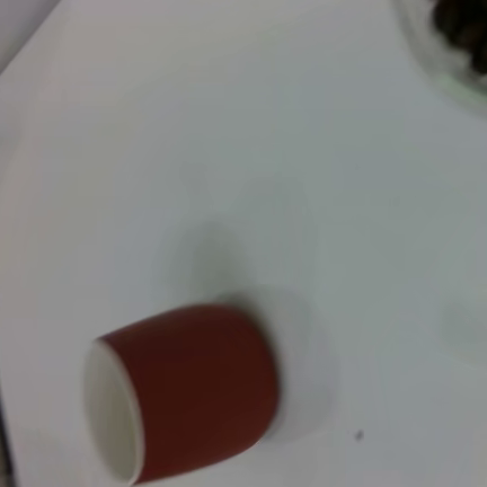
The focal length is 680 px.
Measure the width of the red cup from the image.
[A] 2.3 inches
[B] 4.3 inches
B

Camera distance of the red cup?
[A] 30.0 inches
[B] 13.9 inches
B

